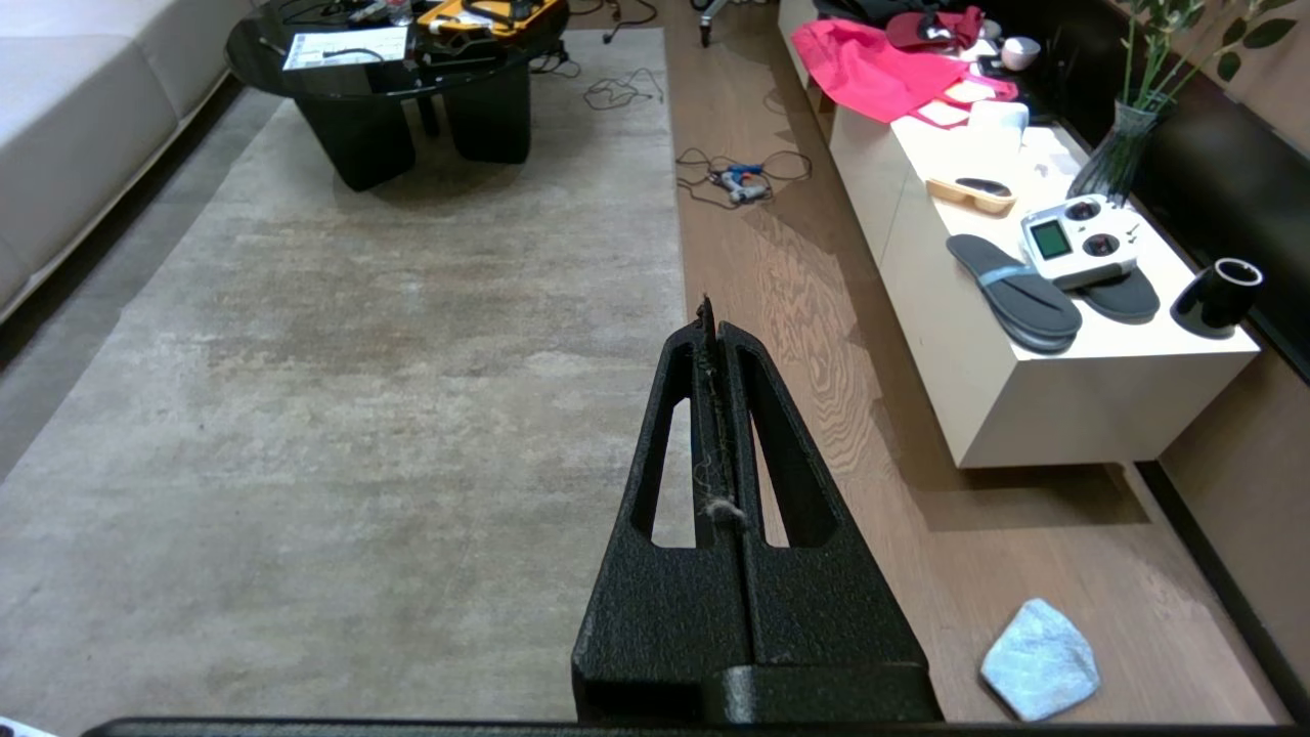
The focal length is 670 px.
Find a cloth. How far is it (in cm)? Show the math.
Location: (1041, 661)
Endpoints: (1003, 703), (1078, 629)
Span in the image = sqrt((1078 - 1003)**2 + (703 - 629)**2) = 105 px
True span ~ 16.8 cm
Distance = focal length * true span / span in the image = 670 * 16.8 / 105 = 107.2 cm
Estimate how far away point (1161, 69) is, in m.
1.157
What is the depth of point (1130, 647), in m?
1.085
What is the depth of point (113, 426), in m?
1.393
